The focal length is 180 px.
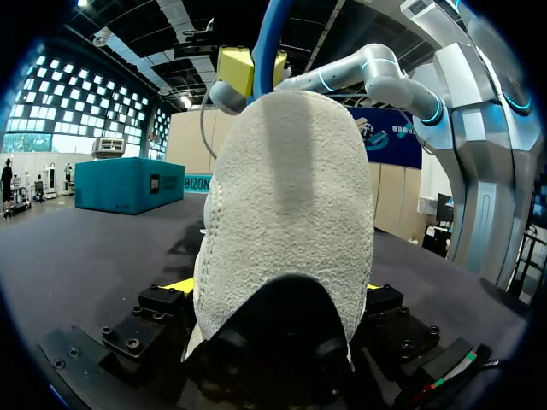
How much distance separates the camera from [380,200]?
2.226 m

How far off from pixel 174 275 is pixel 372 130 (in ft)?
6.868

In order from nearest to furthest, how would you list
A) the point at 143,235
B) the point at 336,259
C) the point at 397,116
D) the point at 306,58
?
the point at 336,259, the point at 143,235, the point at 397,116, the point at 306,58

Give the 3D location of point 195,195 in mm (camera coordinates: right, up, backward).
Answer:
(-389, 72, -858)

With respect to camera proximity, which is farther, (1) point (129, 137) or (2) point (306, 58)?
(1) point (129, 137)

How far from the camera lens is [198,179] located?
61.28 inches

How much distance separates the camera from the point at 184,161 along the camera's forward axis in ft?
7.739

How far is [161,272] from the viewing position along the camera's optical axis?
153mm

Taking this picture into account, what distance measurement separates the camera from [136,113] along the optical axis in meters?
4.997

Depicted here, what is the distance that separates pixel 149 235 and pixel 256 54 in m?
0.290

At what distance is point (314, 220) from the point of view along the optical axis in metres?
0.054

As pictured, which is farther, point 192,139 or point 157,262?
point 192,139

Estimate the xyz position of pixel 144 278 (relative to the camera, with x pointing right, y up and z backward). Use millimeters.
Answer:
(-123, -67, -133)

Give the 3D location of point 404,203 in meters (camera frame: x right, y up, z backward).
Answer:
(2.000, 0.085, -2.192)

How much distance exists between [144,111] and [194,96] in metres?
2.277

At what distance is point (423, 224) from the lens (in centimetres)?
221.3

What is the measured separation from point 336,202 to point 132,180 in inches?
17.80

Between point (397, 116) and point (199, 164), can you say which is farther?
point (199, 164)

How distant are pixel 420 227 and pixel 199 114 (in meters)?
3.896

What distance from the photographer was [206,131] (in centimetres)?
230.5

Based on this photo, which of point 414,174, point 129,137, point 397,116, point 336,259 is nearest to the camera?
point 336,259

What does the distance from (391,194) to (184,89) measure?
7.754 m

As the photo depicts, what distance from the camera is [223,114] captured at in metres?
2.252
